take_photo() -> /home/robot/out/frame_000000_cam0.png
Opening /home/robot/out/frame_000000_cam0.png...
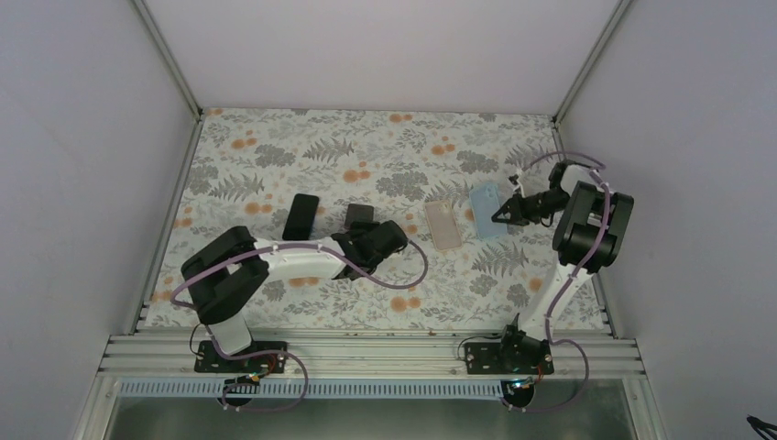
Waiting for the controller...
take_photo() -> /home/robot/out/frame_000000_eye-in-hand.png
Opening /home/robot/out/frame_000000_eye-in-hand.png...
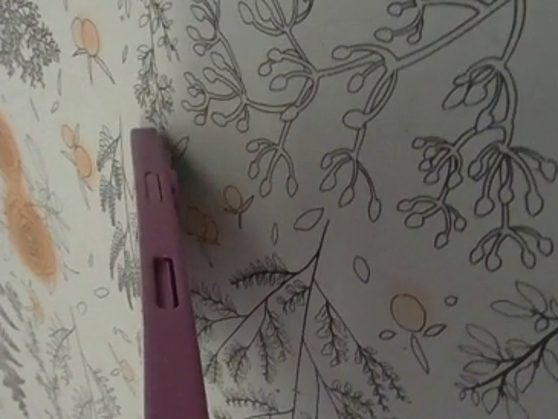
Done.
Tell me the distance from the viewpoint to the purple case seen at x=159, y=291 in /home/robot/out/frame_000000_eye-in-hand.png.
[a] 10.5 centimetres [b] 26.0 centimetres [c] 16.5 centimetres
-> a
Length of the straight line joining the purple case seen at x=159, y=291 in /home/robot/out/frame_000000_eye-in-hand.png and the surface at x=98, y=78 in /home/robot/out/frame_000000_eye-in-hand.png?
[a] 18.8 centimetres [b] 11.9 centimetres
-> b
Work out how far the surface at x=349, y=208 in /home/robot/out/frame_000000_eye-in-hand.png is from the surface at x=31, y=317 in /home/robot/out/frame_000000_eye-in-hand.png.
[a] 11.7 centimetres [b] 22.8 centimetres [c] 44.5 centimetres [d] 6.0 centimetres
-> b
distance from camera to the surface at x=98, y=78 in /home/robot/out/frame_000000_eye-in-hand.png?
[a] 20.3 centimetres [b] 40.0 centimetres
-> a
